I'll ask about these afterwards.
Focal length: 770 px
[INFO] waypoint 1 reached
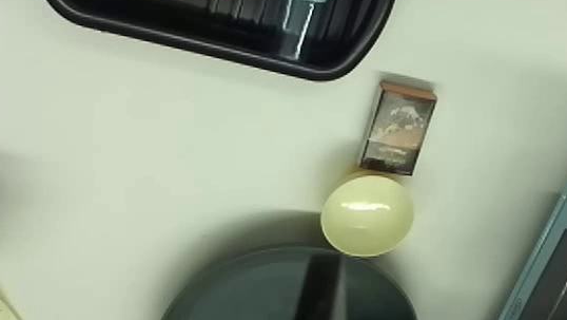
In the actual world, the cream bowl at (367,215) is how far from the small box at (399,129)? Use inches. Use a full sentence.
In the real scene, the cream bowl at (367,215) and the small box at (399,129) are separated by 3.3in, point to point.
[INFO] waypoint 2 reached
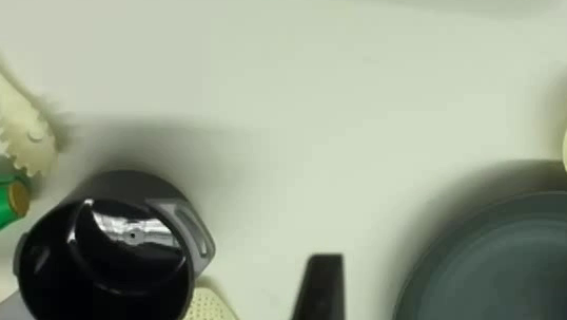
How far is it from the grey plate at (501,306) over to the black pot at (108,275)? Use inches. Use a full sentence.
The black pot at (108,275) lies at a distance from the grey plate at (501,306) of about 12.5in.
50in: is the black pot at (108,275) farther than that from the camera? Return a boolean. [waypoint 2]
false
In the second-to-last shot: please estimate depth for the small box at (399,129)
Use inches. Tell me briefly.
The small box at (399,129) sits 25.7in from the camera.
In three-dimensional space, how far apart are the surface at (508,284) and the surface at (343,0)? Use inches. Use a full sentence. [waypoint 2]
The 3D distance between the surface at (508,284) and the surface at (343,0) comes to 10.6in.
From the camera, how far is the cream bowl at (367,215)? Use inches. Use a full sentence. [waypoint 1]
As far as I can tell, the cream bowl at (367,215) is 26.7in from the camera.
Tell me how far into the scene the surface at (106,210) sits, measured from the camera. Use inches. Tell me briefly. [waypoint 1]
The surface at (106,210) is at a depth of 27.2in.
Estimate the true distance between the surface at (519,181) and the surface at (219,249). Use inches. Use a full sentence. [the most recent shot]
The distance separating the surface at (519,181) and the surface at (219,249) is roughly 9.7in.
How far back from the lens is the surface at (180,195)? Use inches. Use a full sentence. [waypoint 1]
From where the picture was taken, the surface at (180,195) is about 27.1in away.
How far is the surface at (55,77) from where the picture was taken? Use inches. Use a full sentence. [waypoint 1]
Seen from the camera, the surface at (55,77) lies at a depth of 25.0in.
